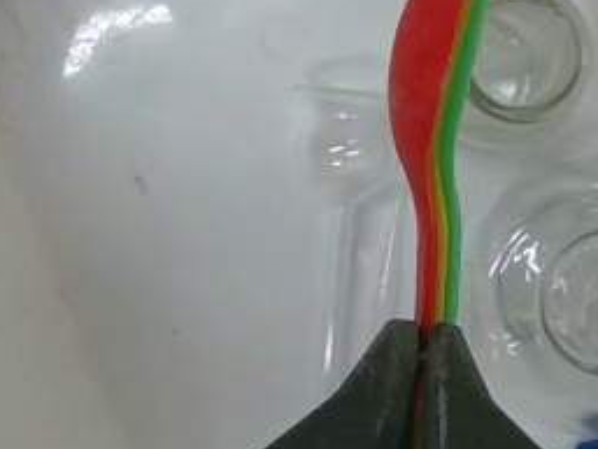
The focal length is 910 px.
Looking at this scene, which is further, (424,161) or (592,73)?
(592,73)

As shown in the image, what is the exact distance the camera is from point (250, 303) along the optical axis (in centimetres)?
29.7

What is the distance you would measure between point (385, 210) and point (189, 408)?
89mm

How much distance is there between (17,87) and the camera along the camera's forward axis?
0.295m

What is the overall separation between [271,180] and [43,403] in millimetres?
95

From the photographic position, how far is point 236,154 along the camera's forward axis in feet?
0.963

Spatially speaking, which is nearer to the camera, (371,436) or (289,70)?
(371,436)

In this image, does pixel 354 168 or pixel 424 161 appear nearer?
pixel 424 161

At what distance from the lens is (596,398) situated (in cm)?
29.2

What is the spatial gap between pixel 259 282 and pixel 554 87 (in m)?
0.125

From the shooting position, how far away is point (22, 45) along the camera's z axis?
29.4cm

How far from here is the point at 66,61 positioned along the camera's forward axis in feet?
0.964

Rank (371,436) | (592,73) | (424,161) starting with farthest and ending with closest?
(592,73) > (424,161) > (371,436)

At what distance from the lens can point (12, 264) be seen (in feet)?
0.977

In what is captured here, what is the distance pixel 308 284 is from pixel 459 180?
59mm

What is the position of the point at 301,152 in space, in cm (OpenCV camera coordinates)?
(0.2, -2.3, 29.2)

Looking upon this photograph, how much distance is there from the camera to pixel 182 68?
29.2cm

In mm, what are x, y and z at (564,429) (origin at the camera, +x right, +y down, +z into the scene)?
(88, 69, 293)

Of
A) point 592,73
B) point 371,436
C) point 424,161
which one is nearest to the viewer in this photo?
point 371,436

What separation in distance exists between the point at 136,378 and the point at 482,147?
13.3 centimetres

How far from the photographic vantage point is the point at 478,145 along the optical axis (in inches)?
11.37

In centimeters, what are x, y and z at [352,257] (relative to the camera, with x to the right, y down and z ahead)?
(1.8, 1.0, 29.3)
